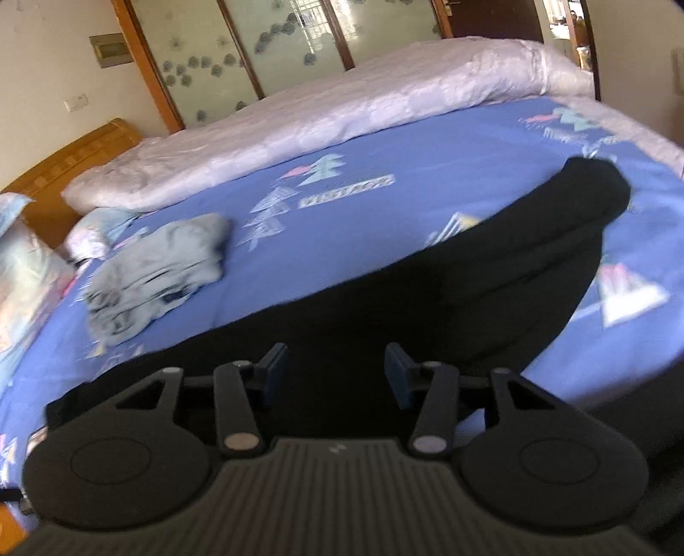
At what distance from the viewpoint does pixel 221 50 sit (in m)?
1.592

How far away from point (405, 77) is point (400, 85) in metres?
0.091

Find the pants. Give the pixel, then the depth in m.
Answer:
[492, 265], 0.272 m

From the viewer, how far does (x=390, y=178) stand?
54.2cm

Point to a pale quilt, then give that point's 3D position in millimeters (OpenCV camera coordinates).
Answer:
[342,107], at (5, -447, 743)

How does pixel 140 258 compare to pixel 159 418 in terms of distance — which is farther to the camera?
pixel 140 258

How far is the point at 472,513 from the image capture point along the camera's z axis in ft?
0.123

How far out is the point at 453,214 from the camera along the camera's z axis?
405mm

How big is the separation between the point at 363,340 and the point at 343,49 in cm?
204.1

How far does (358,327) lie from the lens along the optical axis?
0.908 feet

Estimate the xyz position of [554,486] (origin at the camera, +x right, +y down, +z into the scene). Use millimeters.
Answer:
(38, 37, 38)

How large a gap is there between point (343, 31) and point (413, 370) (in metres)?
2.155

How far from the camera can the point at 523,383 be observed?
7.8cm

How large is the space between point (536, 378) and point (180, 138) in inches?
66.62

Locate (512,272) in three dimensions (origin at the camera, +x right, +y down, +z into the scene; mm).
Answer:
(157, -7, 261)

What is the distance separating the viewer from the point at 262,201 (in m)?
0.654

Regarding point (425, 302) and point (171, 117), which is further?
point (171, 117)

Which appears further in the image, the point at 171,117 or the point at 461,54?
the point at 171,117

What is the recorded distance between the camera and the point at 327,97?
92.4cm
